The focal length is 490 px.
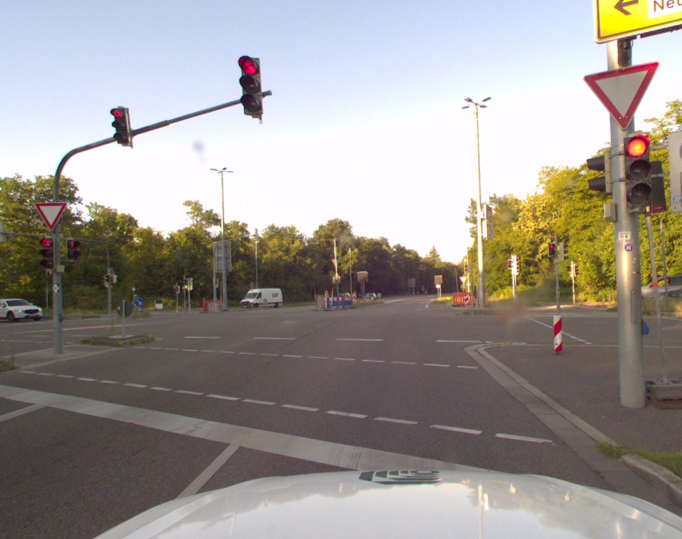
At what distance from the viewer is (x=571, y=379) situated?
7.15 metres

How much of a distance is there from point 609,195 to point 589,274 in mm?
41380

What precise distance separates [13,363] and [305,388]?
7.41m

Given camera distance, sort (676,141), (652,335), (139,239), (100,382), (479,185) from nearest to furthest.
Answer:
1. (676,141)
2. (100,382)
3. (652,335)
4. (479,185)
5. (139,239)

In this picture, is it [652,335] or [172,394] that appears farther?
[652,335]

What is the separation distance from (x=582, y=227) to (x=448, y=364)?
152 ft

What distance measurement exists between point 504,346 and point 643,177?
22.2 ft

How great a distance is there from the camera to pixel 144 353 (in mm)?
13037

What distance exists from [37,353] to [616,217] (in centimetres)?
1465

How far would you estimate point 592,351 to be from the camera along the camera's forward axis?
9.69 m

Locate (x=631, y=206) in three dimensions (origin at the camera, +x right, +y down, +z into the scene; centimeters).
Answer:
(338, -72, 537)

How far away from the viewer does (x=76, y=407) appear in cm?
686

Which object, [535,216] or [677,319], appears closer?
[677,319]

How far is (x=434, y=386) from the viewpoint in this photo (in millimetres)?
7211

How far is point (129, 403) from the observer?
708 cm

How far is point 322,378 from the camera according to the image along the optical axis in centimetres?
825

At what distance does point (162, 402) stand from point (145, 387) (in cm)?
125

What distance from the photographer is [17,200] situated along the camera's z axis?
7203 cm

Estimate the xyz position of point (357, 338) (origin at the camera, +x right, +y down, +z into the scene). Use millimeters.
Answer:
(538, 2036, 14508)

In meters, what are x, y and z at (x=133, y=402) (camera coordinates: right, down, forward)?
(-2.82, 1.83, 7.07)

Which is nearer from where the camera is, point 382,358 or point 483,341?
point 382,358

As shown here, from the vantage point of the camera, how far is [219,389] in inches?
303

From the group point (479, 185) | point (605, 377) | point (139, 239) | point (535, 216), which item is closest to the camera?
point (605, 377)
